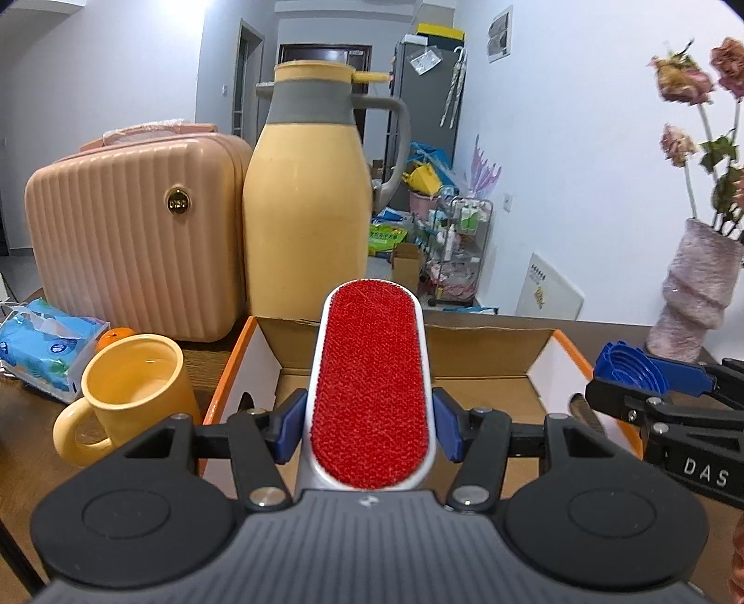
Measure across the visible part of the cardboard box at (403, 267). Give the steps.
Real size ≈ 17.0 cm
Opposite edges: (392, 265), (420, 270)
Size in the image = √((420 − 392)² + (270 − 265)²) = 28 px
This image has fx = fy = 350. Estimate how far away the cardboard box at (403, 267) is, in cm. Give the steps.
Distance = focal length × real size ÷ size in the image = 350 × 17.0 ÷ 28 = 212.5 cm
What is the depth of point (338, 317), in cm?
17.1
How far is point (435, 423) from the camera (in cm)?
12.7
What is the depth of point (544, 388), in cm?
34.8
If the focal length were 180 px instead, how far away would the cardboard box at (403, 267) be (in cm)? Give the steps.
Distance = focal length × real size ÷ size in the image = 180 × 17.0 ÷ 28 = 109.3 cm
